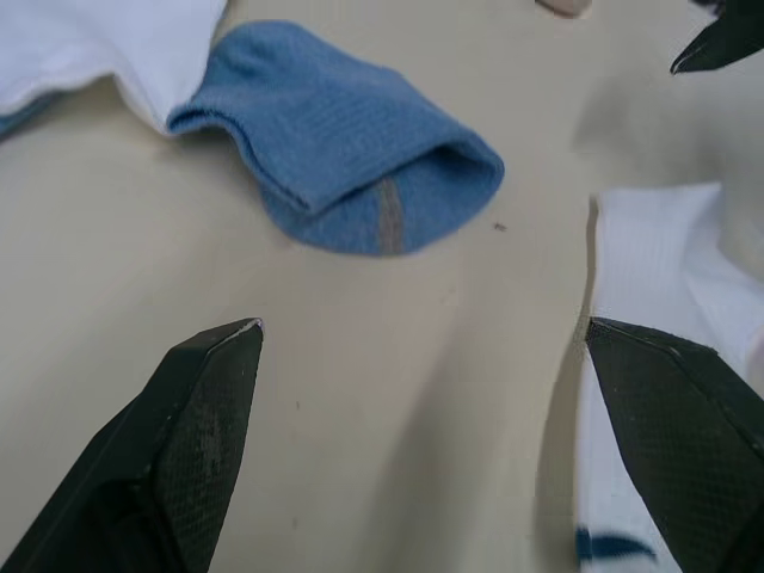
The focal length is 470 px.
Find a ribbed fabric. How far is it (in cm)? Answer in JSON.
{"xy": [330, 128], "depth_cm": 17.7}
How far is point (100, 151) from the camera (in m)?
0.16
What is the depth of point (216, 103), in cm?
16.1
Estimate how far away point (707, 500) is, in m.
0.07
